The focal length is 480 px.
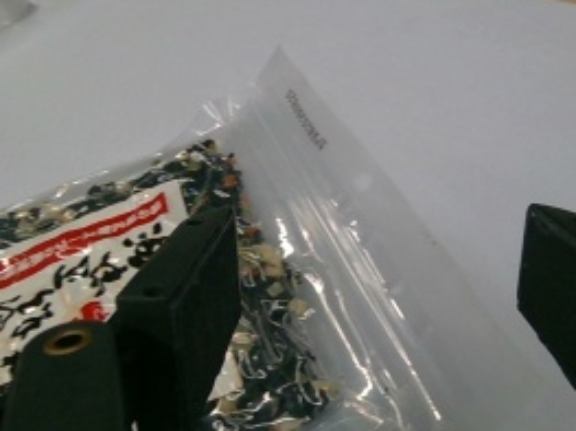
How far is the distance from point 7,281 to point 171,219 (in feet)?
0.220

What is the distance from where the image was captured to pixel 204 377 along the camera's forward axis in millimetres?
80

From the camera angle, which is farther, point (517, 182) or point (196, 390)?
point (517, 182)

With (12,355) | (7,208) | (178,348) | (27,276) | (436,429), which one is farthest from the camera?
(7,208)

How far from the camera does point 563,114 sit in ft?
0.683

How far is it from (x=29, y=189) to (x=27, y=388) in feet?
0.749

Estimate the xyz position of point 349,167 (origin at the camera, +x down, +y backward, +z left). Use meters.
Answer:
(-0.022, -0.219, -0.029)

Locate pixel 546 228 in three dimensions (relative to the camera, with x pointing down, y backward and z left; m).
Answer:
(0.003, -0.086, -0.050)

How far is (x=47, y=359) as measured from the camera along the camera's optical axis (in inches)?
2.59

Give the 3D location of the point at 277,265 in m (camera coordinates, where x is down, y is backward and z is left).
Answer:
(0.018, -0.174, 0.003)

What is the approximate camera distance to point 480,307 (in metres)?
0.163

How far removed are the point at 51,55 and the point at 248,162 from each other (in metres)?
0.206

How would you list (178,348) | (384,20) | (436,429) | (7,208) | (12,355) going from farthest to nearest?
(384,20) → (7,208) → (12,355) → (436,429) → (178,348)

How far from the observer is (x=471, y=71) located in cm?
24.1

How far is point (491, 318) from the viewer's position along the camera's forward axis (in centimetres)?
16.0

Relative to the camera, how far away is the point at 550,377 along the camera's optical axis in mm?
144

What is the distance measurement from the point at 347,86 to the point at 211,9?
14.4 cm

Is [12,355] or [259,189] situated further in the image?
[259,189]

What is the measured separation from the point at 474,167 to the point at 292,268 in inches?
3.65

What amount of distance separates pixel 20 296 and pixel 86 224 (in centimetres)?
3.5

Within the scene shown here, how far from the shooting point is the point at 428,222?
19.0cm

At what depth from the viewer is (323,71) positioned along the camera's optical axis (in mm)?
269

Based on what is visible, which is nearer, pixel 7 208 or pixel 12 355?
pixel 12 355
